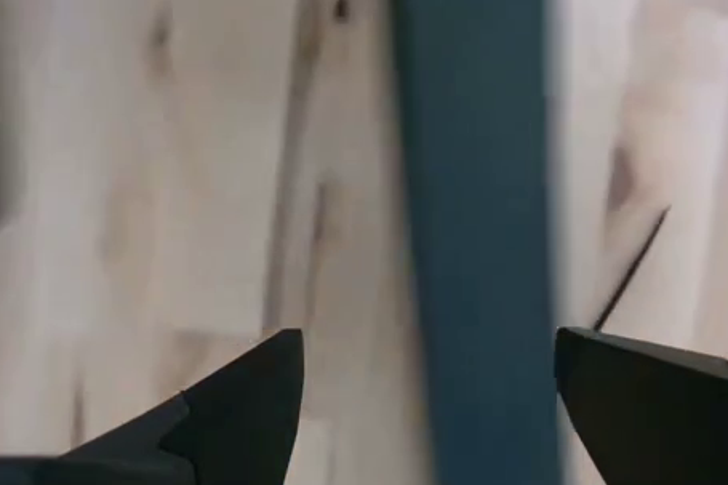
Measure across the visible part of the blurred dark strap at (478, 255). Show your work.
Real span ≈ 5.5 cm
Edge pixels: (412, 258), (549, 253)
Span in pixels = √((549 − 412)² + (258 − 253)²) = 137 px
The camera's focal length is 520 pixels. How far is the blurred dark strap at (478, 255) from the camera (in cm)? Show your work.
Distance = focal length × real span ÷ span in pixels = 520 × 5.5 ÷ 137 = 20.9 cm
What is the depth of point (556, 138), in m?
0.206
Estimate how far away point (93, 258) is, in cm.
20.1
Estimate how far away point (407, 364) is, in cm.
20.9
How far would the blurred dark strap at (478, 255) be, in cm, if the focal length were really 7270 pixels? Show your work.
Distance = focal length × real span ÷ span in pixels = 7270 × 5.5 ÷ 137 = 291.9 cm
